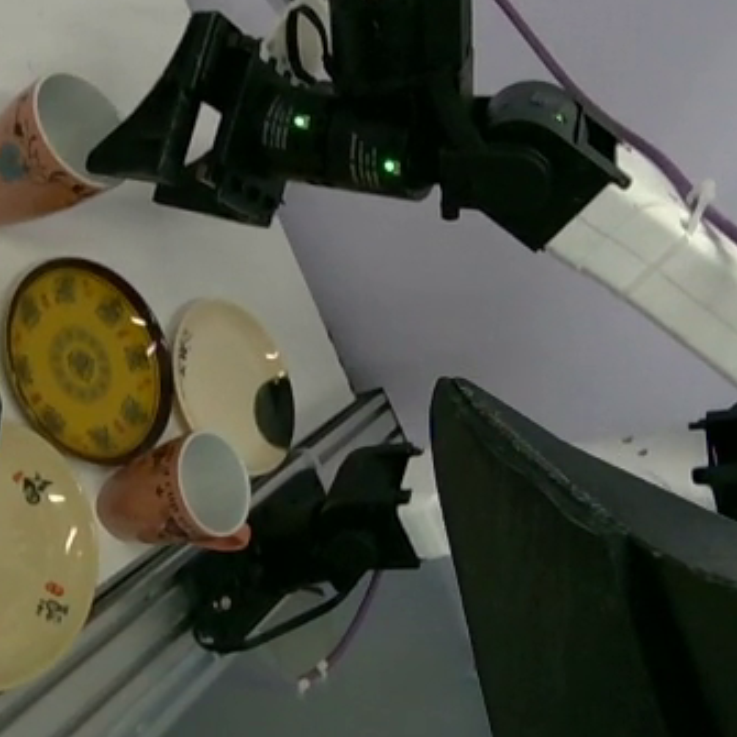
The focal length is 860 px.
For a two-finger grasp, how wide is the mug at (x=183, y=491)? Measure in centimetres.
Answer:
6.5cm
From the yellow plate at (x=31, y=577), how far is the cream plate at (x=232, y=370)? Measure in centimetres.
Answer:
27.2cm
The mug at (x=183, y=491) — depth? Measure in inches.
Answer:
20.6in
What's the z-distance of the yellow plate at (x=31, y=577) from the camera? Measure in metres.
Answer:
0.519m
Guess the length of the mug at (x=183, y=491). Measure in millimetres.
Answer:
100mm
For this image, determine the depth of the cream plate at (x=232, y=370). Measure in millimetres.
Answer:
741mm
